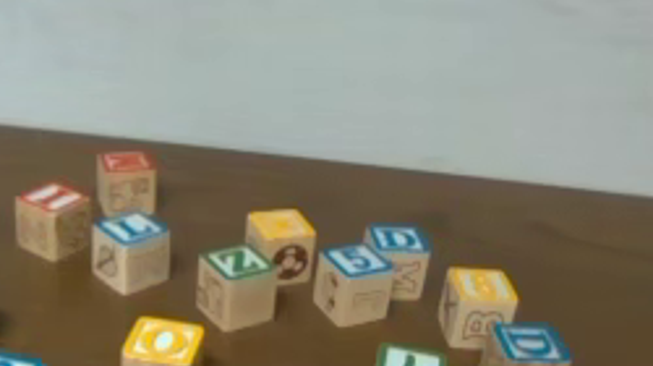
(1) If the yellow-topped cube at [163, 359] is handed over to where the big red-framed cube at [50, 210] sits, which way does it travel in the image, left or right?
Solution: left
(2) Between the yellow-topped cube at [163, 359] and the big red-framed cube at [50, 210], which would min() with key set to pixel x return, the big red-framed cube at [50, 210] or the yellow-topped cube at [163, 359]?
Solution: the big red-framed cube
